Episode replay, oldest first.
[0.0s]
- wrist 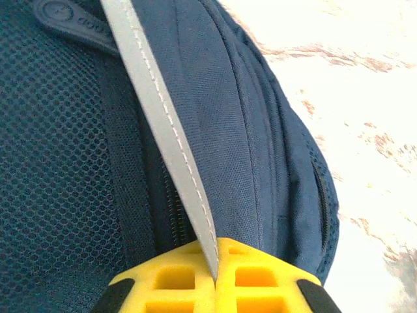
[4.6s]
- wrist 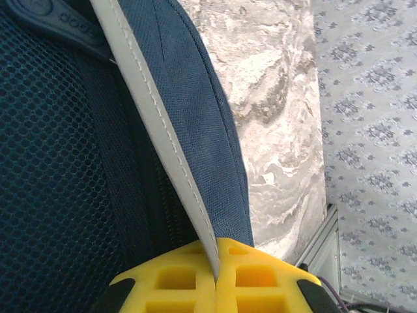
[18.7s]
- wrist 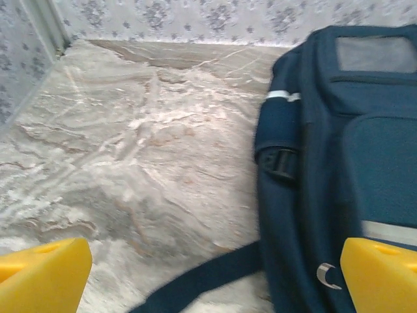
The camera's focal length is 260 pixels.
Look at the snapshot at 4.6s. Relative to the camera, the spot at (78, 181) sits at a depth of 8 cm.
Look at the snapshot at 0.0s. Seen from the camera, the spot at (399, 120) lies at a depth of 30 cm.
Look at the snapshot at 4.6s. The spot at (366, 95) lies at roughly 53 cm from the camera.
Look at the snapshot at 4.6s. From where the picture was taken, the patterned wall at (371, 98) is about 53 cm away.
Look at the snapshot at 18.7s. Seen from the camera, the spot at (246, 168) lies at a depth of 29 cm.
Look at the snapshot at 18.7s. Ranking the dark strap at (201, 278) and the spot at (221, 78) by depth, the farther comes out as the spot at (221, 78).
